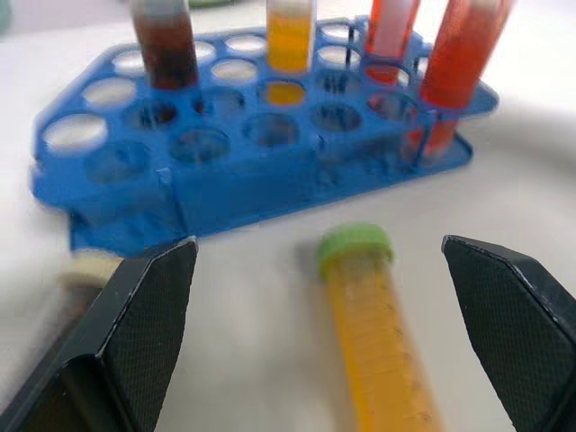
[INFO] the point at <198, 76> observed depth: 8.2 inches
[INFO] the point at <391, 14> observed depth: 8.5 inches
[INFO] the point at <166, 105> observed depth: 7.6 inches
